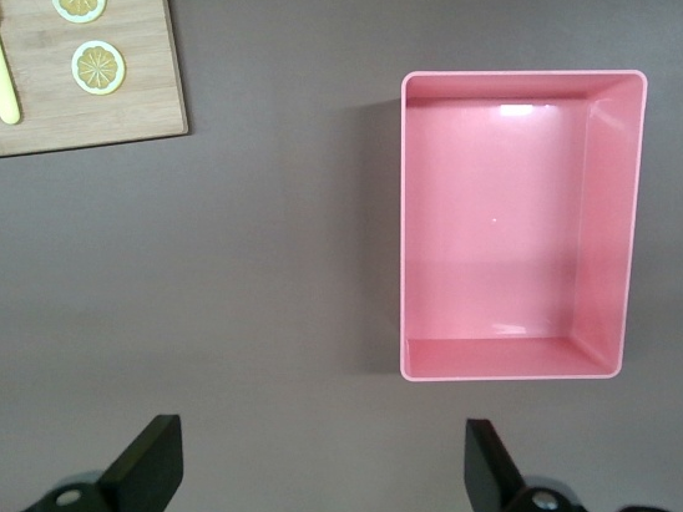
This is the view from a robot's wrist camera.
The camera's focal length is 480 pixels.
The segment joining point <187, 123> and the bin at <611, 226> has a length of 19.7 inches.
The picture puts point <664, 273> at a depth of 23.2 inches.
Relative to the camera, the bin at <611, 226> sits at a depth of 20.4 inches.
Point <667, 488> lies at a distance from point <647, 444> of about 3.0 inches.
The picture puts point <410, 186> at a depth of 22.9 inches.
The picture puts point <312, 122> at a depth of 22.6 inches.
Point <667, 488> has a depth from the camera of 25.3 inches.
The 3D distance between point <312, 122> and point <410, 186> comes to 5.5 inches.
